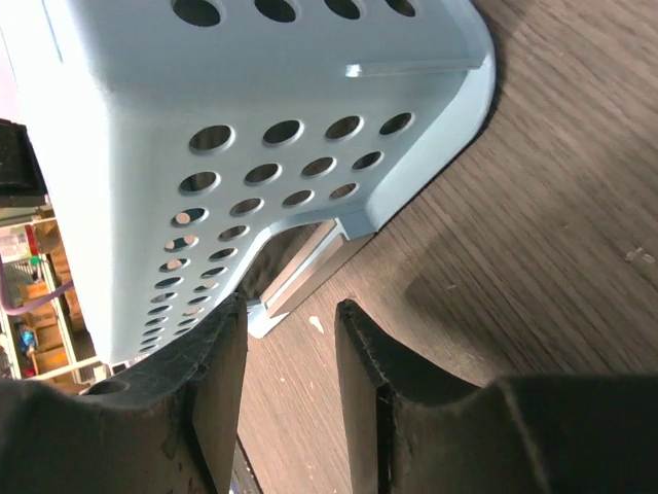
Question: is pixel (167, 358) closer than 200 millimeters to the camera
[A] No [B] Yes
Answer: [B] Yes

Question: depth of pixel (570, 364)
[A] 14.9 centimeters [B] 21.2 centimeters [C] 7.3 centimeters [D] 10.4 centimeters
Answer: [D] 10.4 centimeters

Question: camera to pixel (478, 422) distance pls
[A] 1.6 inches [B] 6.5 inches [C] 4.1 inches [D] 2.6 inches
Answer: [A] 1.6 inches

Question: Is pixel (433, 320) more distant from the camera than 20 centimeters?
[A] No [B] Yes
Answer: [A] No

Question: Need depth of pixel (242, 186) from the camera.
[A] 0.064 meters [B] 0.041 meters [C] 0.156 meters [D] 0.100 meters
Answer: [D] 0.100 meters

